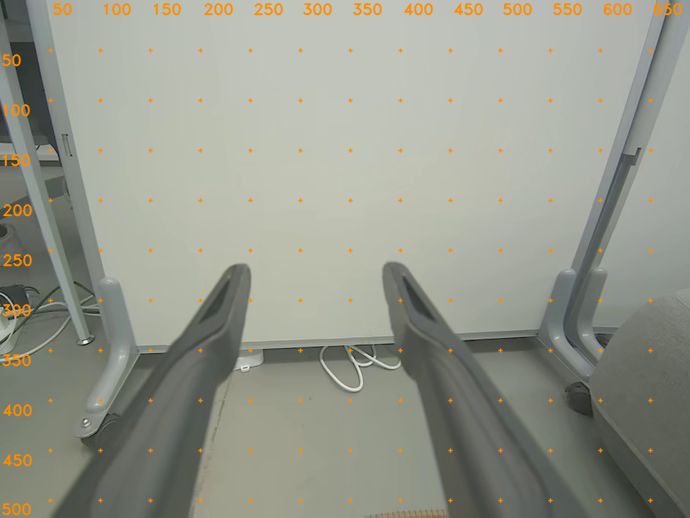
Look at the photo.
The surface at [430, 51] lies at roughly 55.3 cm from the camera.
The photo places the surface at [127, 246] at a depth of 62.9 cm.
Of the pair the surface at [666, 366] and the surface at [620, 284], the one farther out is the surface at [620, 284].
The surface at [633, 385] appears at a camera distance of 53.9 cm.
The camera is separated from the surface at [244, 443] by 63.9 cm.
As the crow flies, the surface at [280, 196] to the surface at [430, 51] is 34.3 cm.
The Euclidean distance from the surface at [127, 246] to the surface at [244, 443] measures 42.2 cm.
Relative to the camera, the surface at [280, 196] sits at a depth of 62.6 cm.
